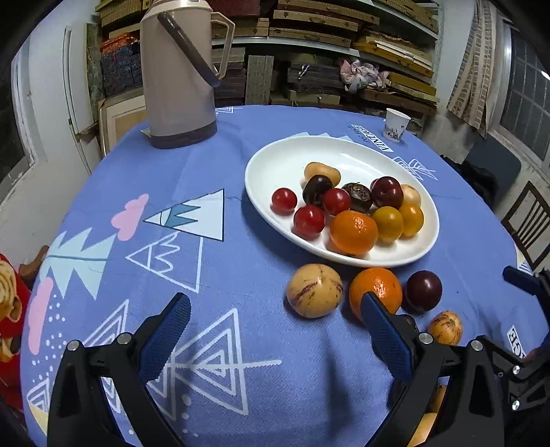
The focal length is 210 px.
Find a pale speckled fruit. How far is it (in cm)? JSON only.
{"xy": [314, 289], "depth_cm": 14.8}
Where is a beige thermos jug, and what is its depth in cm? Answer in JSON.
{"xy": [180, 75], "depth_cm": 27.1}
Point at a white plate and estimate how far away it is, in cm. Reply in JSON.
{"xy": [277, 166], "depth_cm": 29.2}
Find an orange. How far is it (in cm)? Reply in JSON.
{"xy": [354, 233], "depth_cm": 17.5}
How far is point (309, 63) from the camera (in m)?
1.03
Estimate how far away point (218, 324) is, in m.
0.16
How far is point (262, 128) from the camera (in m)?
0.44
